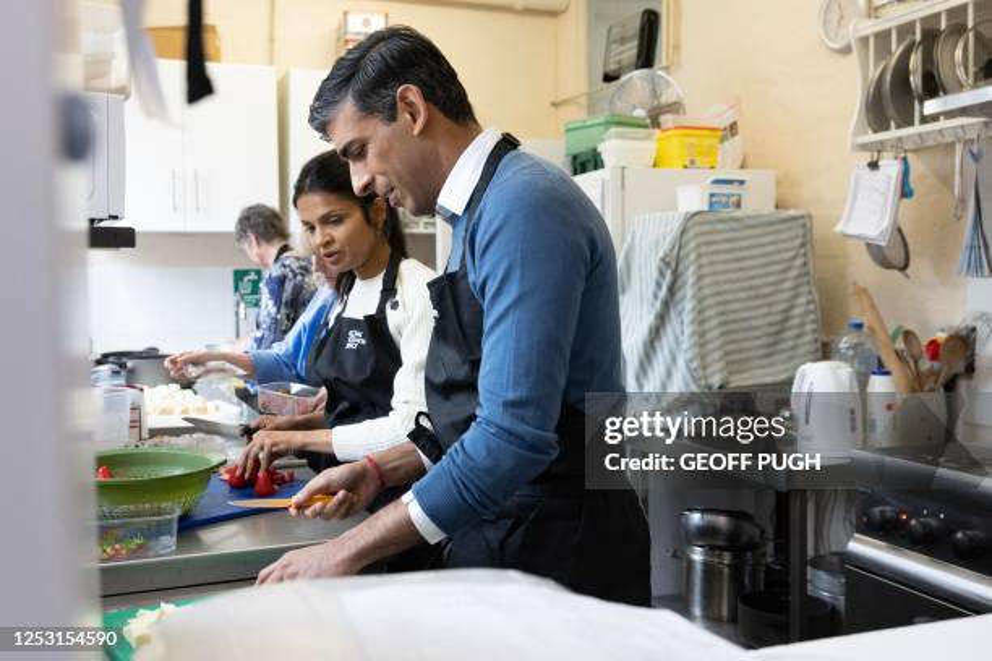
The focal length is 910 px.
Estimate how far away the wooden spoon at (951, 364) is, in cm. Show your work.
Edge pixels: (954, 333), (944, 388)
Physical size across the view ≈ 16.6 cm
Size in pixels = √((954 − 944)² + (388 − 333)²) = 56 px
Distance = focal length × physical size / size in pixels = 910 × 16.6 / 56 = 269.8 cm
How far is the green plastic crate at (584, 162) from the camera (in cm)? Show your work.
Edge pixels: (569, 166), (601, 157)
Physical size across the view ≈ 14.4 cm
Size in pixels = √((601 − 569)² + (166 − 157)²) = 33 px
Distance = focal length × physical size / size in pixels = 910 × 14.4 / 33 = 397.1 cm
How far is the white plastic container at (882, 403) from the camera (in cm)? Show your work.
Edge pixels: (883, 369), (882, 448)
Physical size across the view ≈ 23.0 cm
Size in pixels = √((883 − 882)² + (448 − 369)²) = 79 px
Distance = focal length × physical size / size in pixels = 910 × 23.0 / 79 = 264.9 cm
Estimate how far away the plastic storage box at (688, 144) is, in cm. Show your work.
Edge pixels: (654, 146), (720, 148)
Physical size across the view ≈ 25.5 cm
Size in pixels = √((720 − 654)² + (148 − 146)²) = 66 px
Distance = focal length × physical size / size in pixels = 910 × 25.5 / 66 = 351.6 cm
